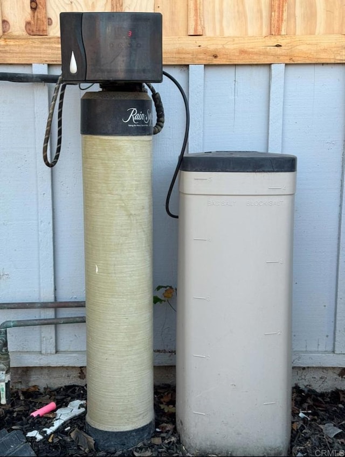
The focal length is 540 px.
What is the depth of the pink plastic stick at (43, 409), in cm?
269.7
